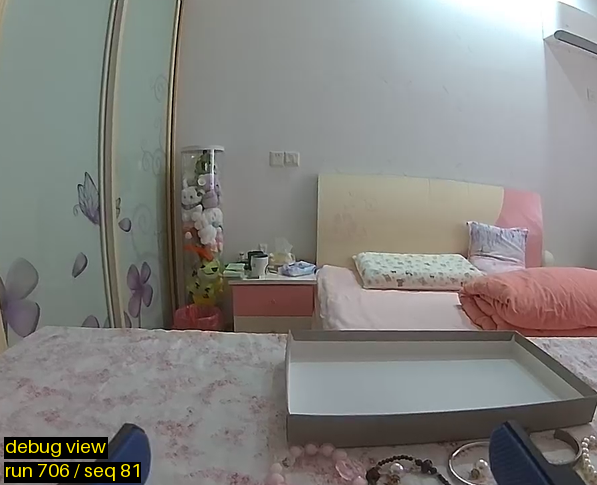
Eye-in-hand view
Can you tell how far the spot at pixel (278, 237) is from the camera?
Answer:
2.34 meters.
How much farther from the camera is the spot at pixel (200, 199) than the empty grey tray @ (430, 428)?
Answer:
1.94 meters.
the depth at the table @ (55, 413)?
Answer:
0.35 meters.
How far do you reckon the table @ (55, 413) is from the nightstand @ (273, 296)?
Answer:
1.83 meters.
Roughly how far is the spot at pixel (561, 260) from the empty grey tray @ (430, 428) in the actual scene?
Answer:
2.79 meters.
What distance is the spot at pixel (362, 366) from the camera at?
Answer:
0.49 meters.
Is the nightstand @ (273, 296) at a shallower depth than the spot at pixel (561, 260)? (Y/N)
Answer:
Y.
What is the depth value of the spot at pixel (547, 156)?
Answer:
2.43 meters.
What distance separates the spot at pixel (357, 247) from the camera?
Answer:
2.42 meters.
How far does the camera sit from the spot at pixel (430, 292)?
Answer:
1.99 meters.
